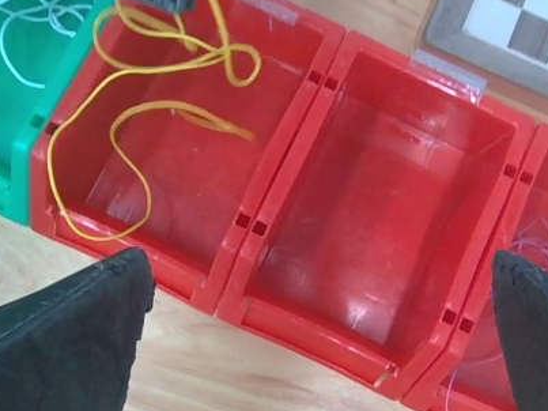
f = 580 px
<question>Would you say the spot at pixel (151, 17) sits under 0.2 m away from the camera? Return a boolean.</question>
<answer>False</answer>
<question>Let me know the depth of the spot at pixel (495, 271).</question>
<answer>About 0.141 m</answer>
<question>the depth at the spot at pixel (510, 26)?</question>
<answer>About 0.381 m</answer>
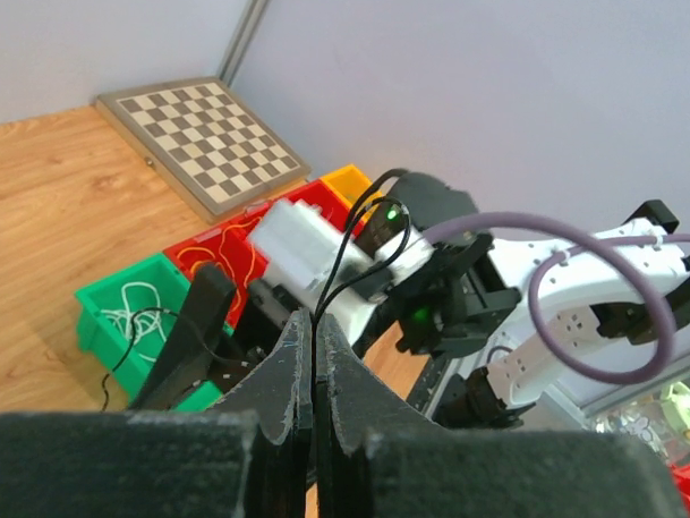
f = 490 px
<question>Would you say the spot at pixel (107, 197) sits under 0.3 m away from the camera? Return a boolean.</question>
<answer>False</answer>
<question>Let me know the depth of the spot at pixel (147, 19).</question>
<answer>About 0.755 m</answer>
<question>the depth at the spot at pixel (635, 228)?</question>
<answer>About 0.437 m</answer>
